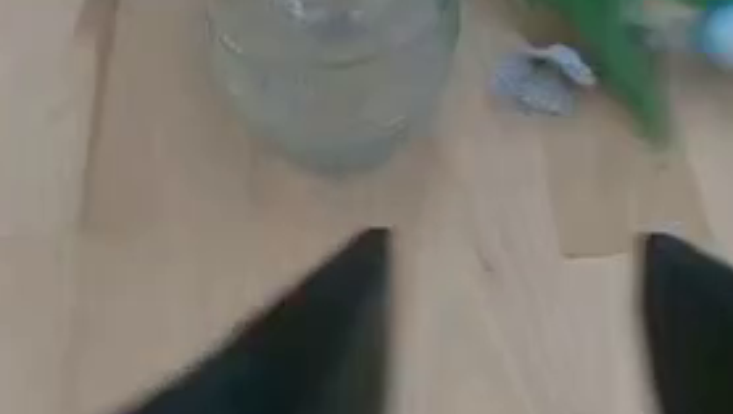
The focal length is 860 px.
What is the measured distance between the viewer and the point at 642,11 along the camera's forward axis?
0.297m

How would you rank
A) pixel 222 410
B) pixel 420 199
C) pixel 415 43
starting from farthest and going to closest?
pixel 420 199 > pixel 415 43 > pixel 222 410

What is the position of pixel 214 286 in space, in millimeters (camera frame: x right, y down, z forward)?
(-43, 22, 252)

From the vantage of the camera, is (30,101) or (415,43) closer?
(415,43)

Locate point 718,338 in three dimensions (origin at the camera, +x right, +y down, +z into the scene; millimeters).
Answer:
(33, 12, 78)

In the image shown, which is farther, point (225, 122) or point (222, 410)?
point (225, 122)

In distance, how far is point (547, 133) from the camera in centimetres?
27.4

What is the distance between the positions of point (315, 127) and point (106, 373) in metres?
0.086

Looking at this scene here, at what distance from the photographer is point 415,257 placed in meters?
0.255

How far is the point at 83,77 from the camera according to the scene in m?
0.286

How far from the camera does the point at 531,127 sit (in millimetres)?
275

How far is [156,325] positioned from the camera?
0.247 metres

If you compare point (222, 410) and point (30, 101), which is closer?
point (222, 410)

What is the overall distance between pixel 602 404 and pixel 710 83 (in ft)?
0.397

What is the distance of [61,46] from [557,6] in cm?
17.2

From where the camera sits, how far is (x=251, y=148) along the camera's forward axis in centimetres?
27.3

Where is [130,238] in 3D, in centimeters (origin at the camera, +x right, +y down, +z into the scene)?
(-6.9, 0.9, 25.9)

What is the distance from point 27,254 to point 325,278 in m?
0.194

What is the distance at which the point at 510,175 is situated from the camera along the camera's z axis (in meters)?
0.267

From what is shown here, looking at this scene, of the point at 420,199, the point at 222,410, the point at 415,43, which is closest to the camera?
the point at 222,410

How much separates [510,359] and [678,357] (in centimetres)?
15.5

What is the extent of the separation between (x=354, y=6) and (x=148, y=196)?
94 millimetres

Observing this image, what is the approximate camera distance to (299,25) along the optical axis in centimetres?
21.4
